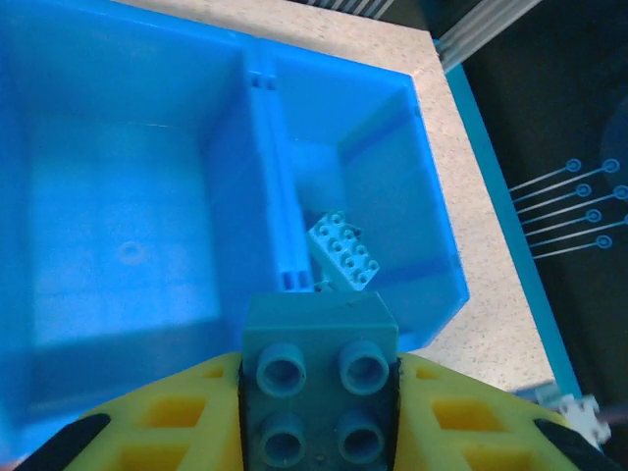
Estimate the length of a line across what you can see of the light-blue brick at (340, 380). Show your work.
Real size ≈ 3.1 cm
Endpoints: (241, 380), (396, 380)
Size in pixels = 396 - 241 = 155 px
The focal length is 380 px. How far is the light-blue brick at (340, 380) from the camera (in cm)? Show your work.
Distance = focal length · real size / size in pixels = 380 · 3.1 / 155 = 7.6 cm
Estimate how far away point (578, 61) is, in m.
0.505
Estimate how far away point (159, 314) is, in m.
0.285
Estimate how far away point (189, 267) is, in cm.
30.5
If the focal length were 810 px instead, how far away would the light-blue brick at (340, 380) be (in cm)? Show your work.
Distance = focal length · real size / size in pixels = 810 · 3.1 / 155 = 16.2 cm
